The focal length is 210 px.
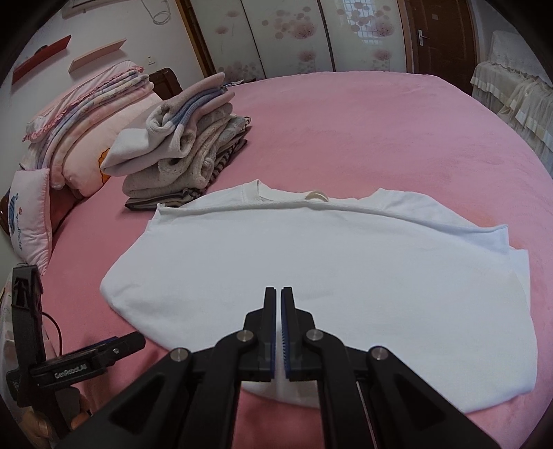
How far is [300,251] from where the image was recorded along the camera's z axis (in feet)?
0.670

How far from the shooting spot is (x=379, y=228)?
0.641 ft

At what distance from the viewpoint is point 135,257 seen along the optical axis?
0.253 m

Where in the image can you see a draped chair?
[512, 93]

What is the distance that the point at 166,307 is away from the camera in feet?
0.617

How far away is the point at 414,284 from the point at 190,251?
9.36 inches

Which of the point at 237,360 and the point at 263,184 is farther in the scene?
the point at 263,184

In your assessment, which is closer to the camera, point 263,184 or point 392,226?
point 392,226

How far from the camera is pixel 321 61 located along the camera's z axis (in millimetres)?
1396

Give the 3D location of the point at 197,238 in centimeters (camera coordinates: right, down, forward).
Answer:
(-9.9, 0.1, 25.0)

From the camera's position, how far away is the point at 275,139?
0.406 meters

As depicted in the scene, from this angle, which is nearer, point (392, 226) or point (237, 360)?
point (237, 360)

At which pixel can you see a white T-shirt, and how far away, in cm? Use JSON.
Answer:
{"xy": [321, 256], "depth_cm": 19.5}

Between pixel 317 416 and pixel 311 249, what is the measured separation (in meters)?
0.149

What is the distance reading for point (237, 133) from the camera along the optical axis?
0.385 meters

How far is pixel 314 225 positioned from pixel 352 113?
0.382m

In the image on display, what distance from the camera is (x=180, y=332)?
0.168m

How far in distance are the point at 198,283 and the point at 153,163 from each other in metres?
0.212

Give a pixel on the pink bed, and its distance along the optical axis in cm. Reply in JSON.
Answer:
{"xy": [397, 121], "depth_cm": 36.1}

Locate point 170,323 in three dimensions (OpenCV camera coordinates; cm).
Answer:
(-10.5, 8.3, 17.6)
